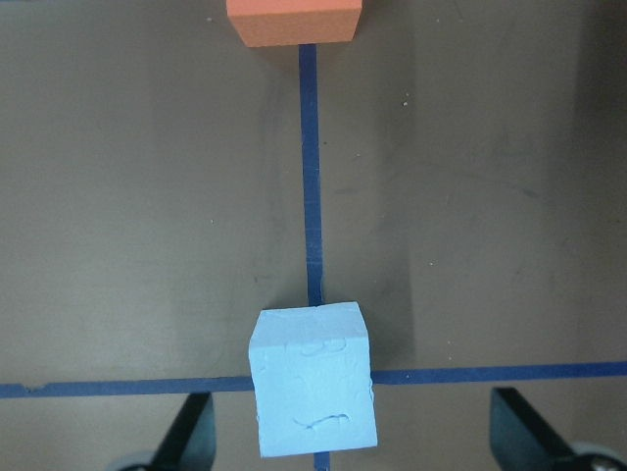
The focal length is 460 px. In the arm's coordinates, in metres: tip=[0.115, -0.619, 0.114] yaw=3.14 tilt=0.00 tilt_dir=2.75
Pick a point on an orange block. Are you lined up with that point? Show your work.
Orange block: at (265, 22)
Going straight down, the gripper lands at: (339, 337)
Offset right in the picture: about -0.031 m
Offset up in the picture: about 0.153 m
Picture right, in the arm's axes = (cos(yaw), sin(yaw)) = (cos(3.14), sin(3.14)) = (-1.000, 0.002)
Picture up, in the arm's axes = (-sin(yaw), cos(yaw)) = (-0.002, -1.000)
Move = offset right * picture right + offset up * picture up = -0.031 * (-1.000, 0.002) + 0.153 * (-0.002, -1.000) = (0.031, -0.153) m
New position = tip + move = (0.115, -0.619) + (0.031, -0.153) = (0.146, -0.772) m
Distance to move = sqrt(0.031^2 + (-0.153)^2) = 0.156 m
Lined up (within 0.02 m)? 0.156 >= 0.02, so no
